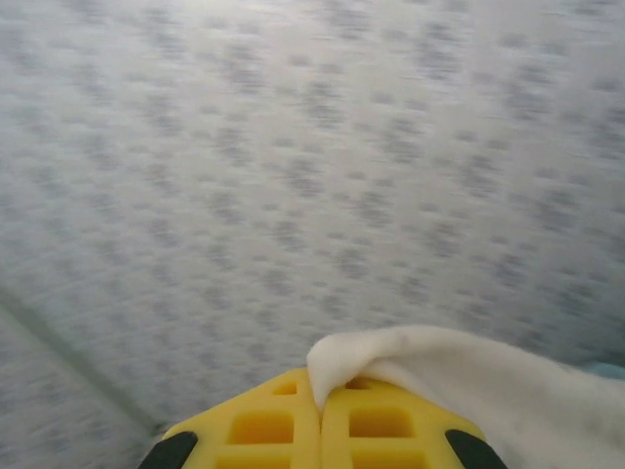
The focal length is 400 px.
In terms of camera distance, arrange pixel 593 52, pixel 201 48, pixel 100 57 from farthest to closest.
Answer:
pixel 100 57, pixel 201 48, pixel 593 52

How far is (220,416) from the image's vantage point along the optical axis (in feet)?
0.227

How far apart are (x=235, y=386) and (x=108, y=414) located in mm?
339

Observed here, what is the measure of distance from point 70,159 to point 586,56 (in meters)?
0.580

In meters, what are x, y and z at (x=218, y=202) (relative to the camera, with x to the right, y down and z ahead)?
(-0.118, -0.040, 0.498)

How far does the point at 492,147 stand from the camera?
14.98 inches

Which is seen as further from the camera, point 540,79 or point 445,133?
point 445,133

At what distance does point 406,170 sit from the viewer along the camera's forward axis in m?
0.416

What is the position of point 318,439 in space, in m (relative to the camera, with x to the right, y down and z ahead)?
(0.001, 0.032, 0.062)

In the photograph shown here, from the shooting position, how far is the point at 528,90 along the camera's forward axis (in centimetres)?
34.6

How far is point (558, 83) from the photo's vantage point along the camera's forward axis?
33.7cm

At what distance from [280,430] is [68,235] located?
65.0cm

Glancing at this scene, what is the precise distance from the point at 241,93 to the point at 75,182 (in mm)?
292

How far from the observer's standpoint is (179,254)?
0.570m

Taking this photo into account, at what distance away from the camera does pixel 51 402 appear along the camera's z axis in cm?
77.0

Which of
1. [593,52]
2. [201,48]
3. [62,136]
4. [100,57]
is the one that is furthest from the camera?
[62,136]

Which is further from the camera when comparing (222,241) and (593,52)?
(222,241)

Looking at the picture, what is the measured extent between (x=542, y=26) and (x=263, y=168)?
295 millimetres

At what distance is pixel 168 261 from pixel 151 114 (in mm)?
224

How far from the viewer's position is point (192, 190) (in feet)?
1.633

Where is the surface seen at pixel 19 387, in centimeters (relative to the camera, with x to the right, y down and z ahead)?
(-54.8, 28.7, 73.2)

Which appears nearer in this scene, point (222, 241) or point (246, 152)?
point (246, 152)

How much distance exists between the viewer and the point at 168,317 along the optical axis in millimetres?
668
